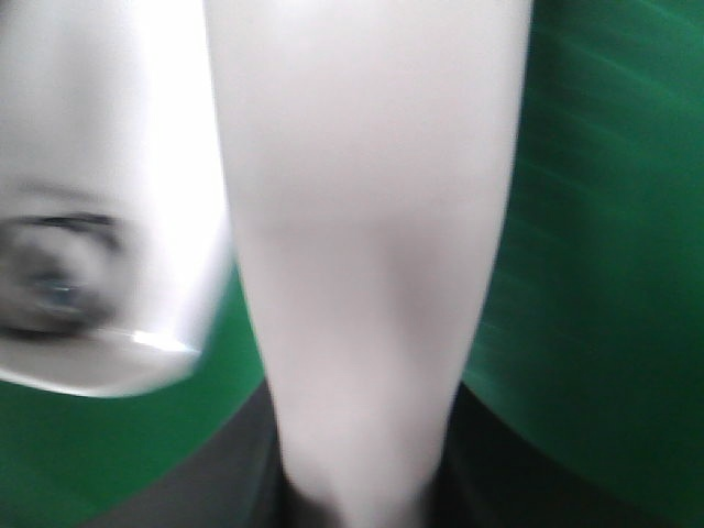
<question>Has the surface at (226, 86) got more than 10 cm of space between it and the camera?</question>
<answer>No.</answer>
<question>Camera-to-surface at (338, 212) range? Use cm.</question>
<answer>7.4</answer>
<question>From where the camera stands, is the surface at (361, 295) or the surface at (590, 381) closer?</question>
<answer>surface at (361, 295)</answer>
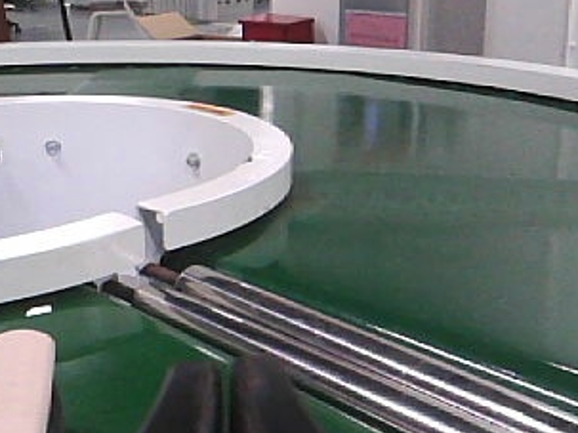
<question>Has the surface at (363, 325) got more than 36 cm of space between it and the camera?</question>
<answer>Yes.</answer>
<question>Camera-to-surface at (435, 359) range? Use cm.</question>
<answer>57.3</answer>
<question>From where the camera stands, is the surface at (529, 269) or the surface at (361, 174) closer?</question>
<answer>surface at (529, 269)</answer>
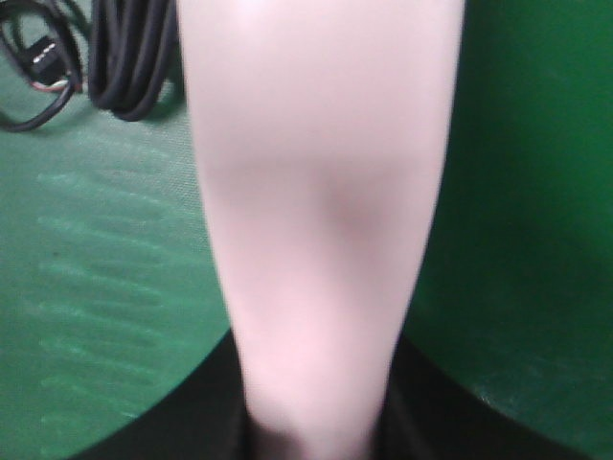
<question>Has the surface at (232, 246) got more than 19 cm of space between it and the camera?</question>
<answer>No.</answer>
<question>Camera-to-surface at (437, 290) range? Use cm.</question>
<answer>19.5</answer>
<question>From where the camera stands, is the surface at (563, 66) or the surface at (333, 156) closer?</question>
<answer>surface at (333, 156)</answer>
